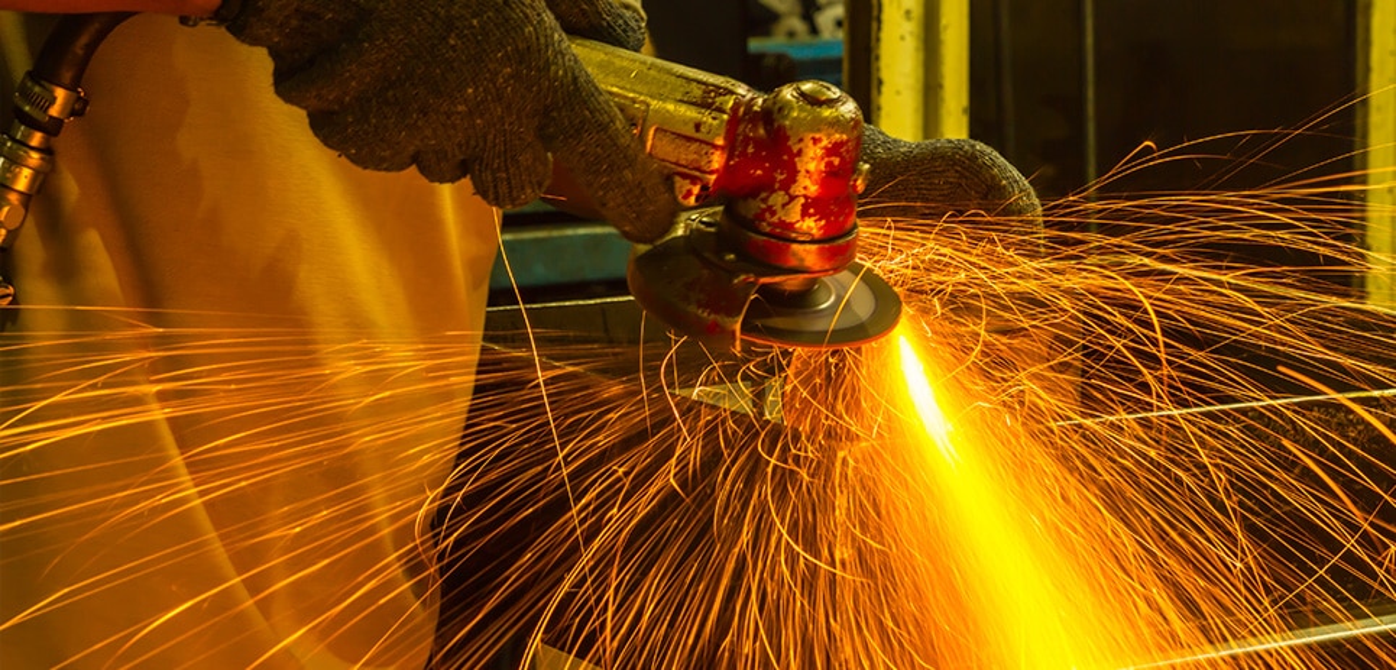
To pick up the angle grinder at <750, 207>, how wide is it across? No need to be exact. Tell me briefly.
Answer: Approximately 11 cm.
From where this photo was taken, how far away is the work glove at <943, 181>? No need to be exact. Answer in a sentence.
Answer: The work glove at <943, 181> sits about 76 cm away.
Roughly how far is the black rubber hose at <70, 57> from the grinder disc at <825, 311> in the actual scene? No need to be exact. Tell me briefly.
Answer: 32 cm
